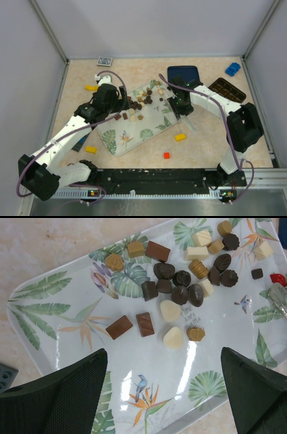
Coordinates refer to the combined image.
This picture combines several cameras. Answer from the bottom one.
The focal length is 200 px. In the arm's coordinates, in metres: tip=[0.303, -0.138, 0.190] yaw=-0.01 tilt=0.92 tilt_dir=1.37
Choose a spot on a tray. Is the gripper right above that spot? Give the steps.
Tray: at (37, 336)
Going straight down, the gripper lands at: (138, 342)
Error right in the image ~ -0.146 m
Error up in the image ~ 0.009 m
Image right, in the arm's axes = (cos(yaw), sin(yaw)) = (cos(-0.01), sin(-0.01)) = (1.000, -0.010)
Image up, in the arm's axes = (-sin(yaw), cos(yaw)) = (0.010, 1.000)
Move = error right * image right + error up * image up = -0.146 * (1.000, -0.010) + 0.009 * (0.010, 1.000) = (-0.146, 0.010) m
New position = tip + move = (0.303, -0.138) + (-0.146, 0.010) = (0.157, -0.128) m
Length of the move = sqrt((-0.146)**2 + 0.010**2) = 0.146 m
Lined up (within 0.02 m)? 0.146 >= 0.02, so no
